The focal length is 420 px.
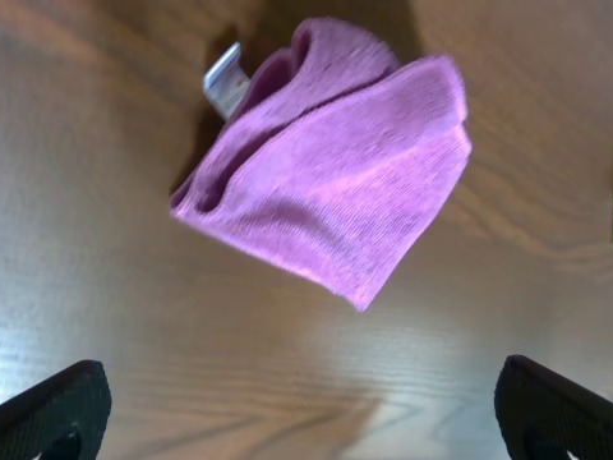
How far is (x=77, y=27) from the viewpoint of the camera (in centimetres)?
16.7

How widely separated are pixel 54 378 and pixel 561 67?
39.5cm

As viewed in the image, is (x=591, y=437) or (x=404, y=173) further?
(x=404, y=173)

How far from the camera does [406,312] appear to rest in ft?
1.14

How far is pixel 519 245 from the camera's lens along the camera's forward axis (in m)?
0.40

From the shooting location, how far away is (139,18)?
177 mm

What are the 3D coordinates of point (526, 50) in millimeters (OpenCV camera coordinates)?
(163, -133, 309)

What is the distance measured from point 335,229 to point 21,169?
0.512ft

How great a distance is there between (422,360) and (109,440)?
0.27m

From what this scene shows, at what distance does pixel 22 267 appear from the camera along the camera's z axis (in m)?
0.19

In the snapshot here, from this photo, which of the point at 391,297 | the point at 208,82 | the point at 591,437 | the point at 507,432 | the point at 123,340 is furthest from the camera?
the point at 391,297

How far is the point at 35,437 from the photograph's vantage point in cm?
6.9

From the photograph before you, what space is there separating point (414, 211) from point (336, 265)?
0.06 metres

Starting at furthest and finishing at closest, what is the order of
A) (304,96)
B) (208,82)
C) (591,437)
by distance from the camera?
(208,82), (304,96), (591,437)

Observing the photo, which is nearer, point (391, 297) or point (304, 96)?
point (304, 96)

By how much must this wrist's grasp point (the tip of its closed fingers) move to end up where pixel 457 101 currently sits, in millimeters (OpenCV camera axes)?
(68, -89, 83)

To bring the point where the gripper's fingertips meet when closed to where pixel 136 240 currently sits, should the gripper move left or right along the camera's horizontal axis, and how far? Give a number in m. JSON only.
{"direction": "left", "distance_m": 0.084}

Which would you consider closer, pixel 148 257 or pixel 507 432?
pixel 507 432

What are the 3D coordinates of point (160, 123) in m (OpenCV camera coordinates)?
(-0.070, -0.051, 0.197)

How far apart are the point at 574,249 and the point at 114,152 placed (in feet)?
1.54

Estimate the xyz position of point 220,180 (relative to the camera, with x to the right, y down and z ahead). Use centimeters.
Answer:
(-4.0, -2.3, 19.1)

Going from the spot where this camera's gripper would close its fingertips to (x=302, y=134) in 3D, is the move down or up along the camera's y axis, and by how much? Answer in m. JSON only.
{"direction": "up", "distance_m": 0.076}

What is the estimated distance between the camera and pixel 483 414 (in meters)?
0.49

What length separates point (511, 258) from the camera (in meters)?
0.40

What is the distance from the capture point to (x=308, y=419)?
33.1 centimetres

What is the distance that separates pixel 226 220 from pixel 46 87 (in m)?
0.09

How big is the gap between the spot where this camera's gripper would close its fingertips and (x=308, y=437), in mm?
280
